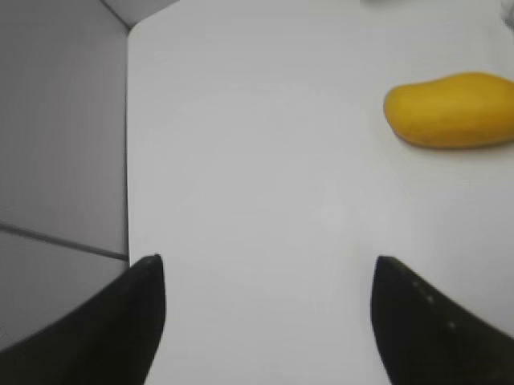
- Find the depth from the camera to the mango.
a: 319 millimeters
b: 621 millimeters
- a
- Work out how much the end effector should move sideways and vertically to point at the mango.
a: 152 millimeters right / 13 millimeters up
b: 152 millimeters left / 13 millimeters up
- a
